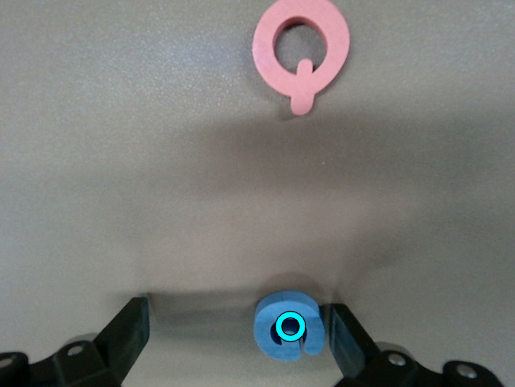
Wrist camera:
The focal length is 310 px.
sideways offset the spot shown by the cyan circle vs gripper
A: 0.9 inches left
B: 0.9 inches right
B

